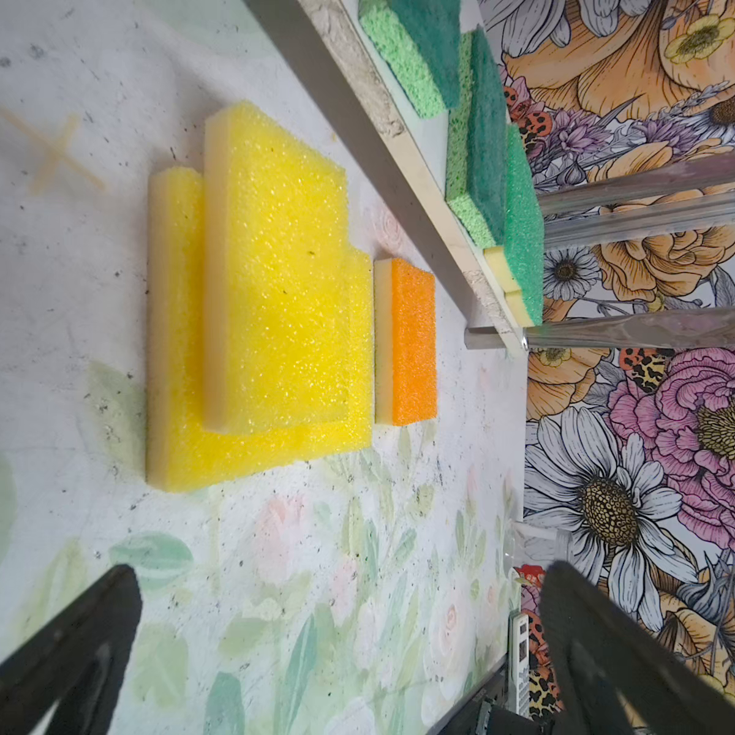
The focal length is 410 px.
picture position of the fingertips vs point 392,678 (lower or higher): higher
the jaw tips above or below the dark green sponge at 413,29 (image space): below
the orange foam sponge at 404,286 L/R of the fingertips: right
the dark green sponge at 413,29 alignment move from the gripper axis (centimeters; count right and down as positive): (3, -13)
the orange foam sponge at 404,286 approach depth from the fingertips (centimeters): 24
